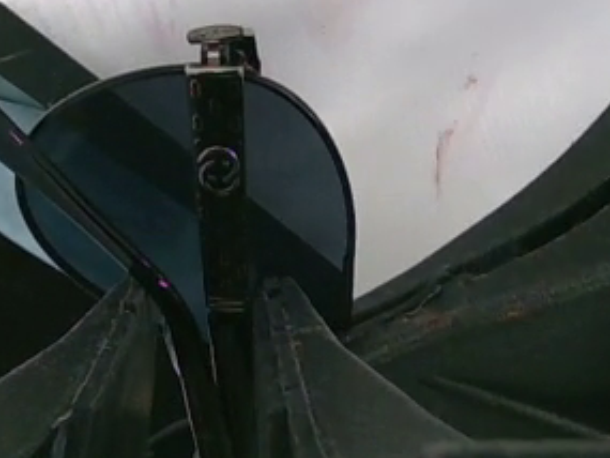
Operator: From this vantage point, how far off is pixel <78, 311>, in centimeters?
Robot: Roughly 28.5 cm.
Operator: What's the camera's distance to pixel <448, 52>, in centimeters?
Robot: Roughly 35.8 cm.
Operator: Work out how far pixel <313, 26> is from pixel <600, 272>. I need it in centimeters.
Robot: Roughly 20.9 cm.
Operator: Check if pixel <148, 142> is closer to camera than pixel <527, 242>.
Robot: Yes.
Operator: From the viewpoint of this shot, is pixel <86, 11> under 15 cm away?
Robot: No.
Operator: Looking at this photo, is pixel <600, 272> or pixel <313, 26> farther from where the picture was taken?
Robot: Pixel <313, 26>.
